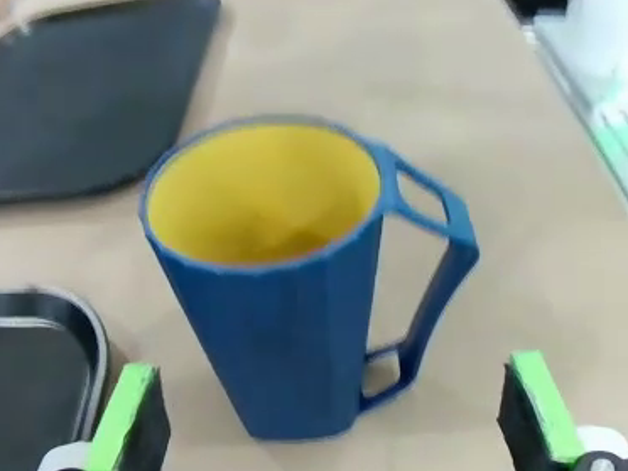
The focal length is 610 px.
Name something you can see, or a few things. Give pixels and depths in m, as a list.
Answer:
- mug [294, 265]: 0.165 m

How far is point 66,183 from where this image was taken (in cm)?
39.9

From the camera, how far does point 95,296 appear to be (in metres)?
0.324

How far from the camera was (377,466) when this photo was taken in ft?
0.792

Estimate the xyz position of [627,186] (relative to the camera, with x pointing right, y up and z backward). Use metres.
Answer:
(0.318, 0.047, -0.564)

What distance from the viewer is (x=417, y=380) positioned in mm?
271

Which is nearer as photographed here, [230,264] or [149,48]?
[230,264]

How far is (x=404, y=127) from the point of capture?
1.368 ft

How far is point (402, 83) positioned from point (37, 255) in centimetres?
29.3

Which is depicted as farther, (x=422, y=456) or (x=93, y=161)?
(x=93, y=161)

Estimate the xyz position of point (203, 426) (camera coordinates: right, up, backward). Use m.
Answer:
(-0.050, -0.085, -0.262)

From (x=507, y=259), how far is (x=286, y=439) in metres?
0.154

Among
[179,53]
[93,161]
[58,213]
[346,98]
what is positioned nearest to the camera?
[58,213]

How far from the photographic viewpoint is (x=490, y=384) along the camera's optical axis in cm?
26.5

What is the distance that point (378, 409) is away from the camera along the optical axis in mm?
262

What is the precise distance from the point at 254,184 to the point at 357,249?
0.237ft

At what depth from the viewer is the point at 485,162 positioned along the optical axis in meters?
0.380

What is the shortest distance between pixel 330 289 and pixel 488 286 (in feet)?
0.515
